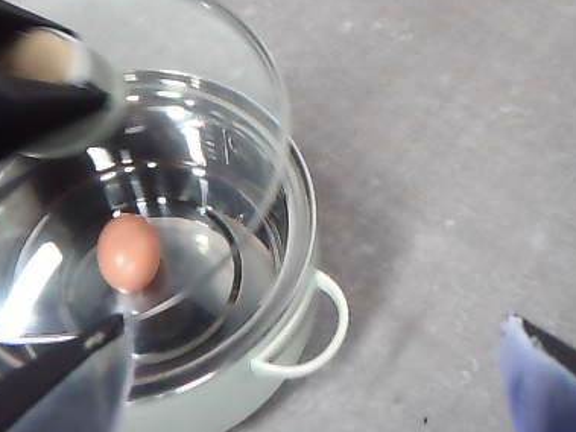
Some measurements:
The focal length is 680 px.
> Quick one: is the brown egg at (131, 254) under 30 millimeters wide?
nope
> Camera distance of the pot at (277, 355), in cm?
approximately 41.1 centimeters
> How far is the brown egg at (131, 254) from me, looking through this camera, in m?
approximately 0.459 meters
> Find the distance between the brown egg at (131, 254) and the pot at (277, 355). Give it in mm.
approximately 125 millimeters
